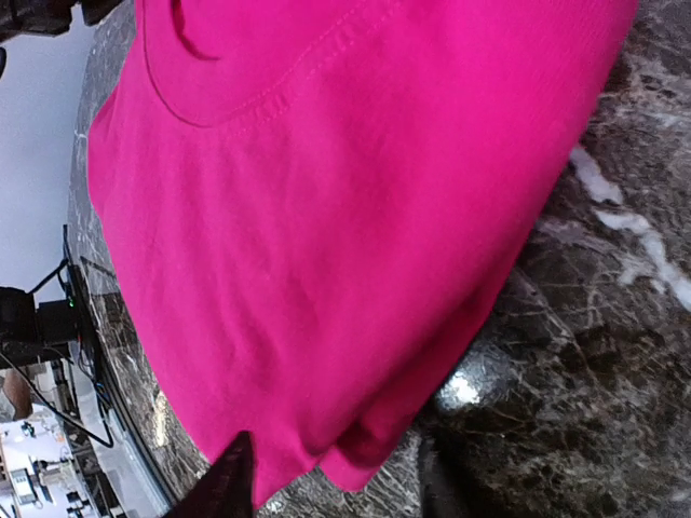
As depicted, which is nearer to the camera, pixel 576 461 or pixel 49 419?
pixel 576 461

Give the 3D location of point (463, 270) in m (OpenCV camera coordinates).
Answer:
(0.025, 0.002, 0.070)

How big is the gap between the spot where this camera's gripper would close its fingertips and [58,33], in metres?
0.317

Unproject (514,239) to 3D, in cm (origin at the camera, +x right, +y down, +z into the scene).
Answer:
(3.5, -0.4, 6.7)

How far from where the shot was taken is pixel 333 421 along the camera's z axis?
92mm

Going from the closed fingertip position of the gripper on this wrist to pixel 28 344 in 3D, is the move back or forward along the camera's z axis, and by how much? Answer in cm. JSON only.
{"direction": "forward", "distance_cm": 26.4}

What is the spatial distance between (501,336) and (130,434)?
421 mm

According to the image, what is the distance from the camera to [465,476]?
0.089 metres

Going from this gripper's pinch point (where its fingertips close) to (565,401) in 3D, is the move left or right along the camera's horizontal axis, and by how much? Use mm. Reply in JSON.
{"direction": "right", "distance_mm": 53}

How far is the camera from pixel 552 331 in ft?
0.238

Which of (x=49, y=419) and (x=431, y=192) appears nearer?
(x=431, y=192)

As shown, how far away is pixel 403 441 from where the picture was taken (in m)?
0.103

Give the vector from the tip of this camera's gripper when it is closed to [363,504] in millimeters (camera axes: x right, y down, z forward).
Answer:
(10, 38, 22)

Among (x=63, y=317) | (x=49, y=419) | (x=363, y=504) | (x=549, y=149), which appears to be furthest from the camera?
(x=49, y=419)

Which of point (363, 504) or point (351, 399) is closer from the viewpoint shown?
point (351, 399)

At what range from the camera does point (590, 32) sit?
0.157 ft

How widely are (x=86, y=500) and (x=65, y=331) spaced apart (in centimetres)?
331.0

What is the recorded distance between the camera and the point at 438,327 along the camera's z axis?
0.257 ft

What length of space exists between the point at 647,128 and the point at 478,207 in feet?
0.140

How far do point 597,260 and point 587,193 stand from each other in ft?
0.047

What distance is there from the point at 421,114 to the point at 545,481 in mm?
95

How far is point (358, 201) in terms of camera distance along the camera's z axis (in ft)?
0.279

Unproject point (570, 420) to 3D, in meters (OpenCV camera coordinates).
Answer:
(0.055, 0.038, 0.069)

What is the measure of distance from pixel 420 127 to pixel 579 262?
45mm

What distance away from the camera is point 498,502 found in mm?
81

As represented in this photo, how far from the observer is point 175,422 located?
0.750 feet

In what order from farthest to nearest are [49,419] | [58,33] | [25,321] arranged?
1. [49,419]
2. [25,321]
3. [58,33]
